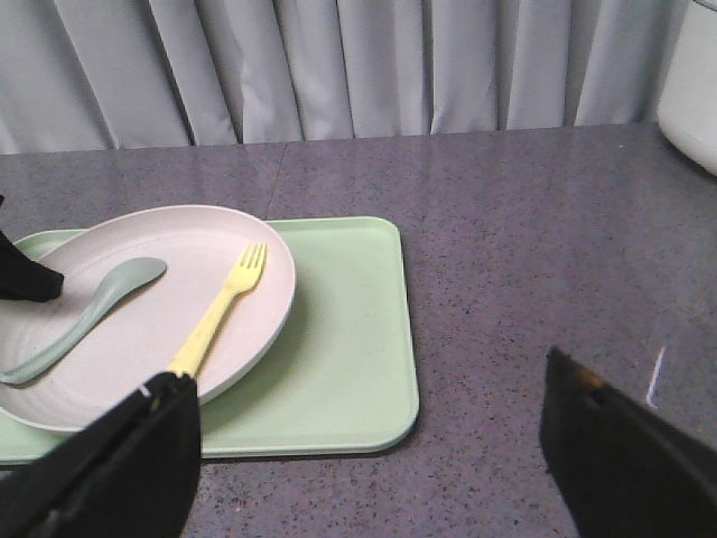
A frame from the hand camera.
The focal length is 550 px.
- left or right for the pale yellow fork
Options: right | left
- left
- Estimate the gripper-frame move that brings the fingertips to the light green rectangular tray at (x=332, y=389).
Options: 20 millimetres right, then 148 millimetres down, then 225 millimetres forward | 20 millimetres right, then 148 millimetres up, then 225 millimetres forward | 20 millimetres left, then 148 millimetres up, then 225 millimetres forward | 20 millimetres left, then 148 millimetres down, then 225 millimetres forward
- 20 millimetres left, then 148 millimetres down, then 225 millimetres forward
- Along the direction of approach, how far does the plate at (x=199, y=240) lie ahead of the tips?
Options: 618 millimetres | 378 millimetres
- 378 millimetres
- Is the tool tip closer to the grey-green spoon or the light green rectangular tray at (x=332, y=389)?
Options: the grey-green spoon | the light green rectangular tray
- the light green rectangular tray
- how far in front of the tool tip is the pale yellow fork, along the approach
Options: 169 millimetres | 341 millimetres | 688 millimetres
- 341 millimetres
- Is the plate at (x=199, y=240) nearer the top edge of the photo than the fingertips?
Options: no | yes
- yes
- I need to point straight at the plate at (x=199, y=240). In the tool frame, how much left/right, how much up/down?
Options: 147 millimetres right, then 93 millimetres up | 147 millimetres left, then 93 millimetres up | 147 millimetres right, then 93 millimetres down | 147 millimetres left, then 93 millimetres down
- 147 millimetres left, then 93 millimetres down
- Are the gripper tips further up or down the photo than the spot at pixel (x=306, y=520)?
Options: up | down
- up
